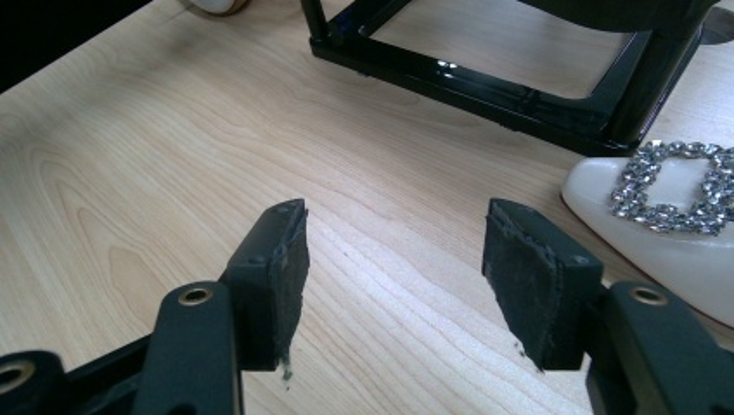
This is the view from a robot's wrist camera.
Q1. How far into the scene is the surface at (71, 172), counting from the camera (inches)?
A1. Close to 12.4 inches.

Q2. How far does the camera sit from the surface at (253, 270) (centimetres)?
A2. The depth is 6.8 centimetres.

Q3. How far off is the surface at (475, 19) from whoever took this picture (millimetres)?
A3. Somewhere near 325 millimetres.

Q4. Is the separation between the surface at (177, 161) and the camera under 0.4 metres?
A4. Yes.

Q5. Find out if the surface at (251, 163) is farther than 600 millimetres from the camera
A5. No.

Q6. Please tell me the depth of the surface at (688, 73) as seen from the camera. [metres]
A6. 0.248 metres, roughly.

